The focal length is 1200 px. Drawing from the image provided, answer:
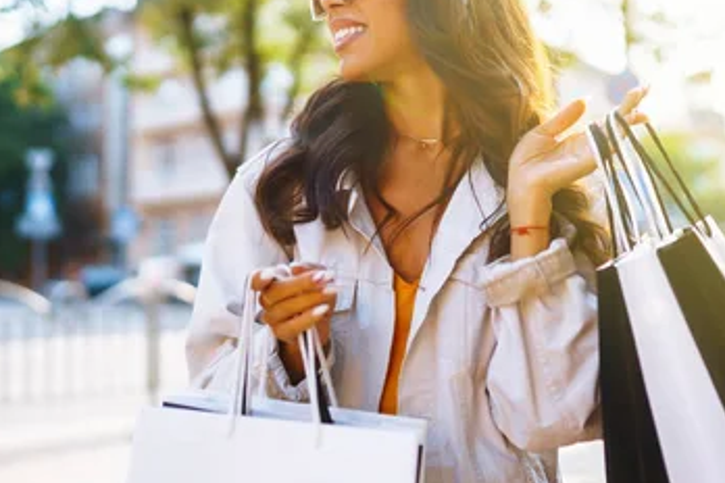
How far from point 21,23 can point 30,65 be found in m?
0.91

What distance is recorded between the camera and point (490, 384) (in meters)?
1.86

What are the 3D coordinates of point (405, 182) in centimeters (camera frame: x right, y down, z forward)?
(8, -11, 217)

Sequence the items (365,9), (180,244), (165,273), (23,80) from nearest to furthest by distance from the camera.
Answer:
(365,9) → (23,80) → (165,273) → (180,244)

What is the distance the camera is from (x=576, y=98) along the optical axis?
183cm

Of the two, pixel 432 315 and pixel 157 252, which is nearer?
pixel 432 315

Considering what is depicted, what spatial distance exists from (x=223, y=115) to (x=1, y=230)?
13.3m

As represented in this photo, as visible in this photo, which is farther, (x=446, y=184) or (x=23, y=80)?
(x=23, y=80)

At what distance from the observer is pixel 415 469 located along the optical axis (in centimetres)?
151

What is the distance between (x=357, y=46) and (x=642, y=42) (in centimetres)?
795

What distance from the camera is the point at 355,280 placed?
6.64ft

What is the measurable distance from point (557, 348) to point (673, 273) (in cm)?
26

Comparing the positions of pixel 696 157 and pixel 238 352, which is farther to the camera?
pixel 696 157

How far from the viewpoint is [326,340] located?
187cm

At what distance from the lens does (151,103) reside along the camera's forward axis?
179ft

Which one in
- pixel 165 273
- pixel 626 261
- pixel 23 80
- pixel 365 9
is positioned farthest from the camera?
pixel 165 273

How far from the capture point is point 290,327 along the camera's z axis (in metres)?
1.70

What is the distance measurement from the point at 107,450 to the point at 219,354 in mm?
6565

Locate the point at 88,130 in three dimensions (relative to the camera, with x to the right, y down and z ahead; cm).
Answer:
(-1385, -563, 6020)

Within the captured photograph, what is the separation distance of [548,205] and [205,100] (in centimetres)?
966

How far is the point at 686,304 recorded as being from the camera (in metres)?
1.59

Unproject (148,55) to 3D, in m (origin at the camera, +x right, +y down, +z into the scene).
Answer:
(-8.91, -7.78, 49.71)

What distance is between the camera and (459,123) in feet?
7.00
